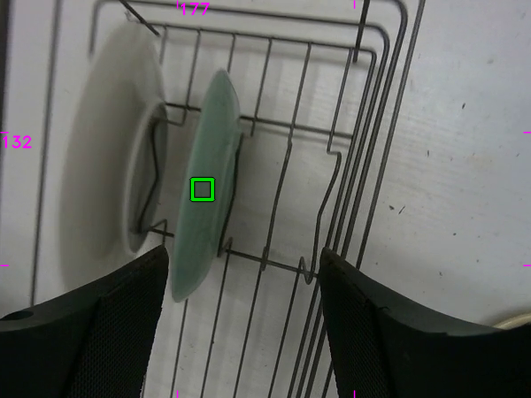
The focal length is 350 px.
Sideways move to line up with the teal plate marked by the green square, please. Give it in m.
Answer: 0.022 metres left
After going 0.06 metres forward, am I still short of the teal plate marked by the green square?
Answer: No
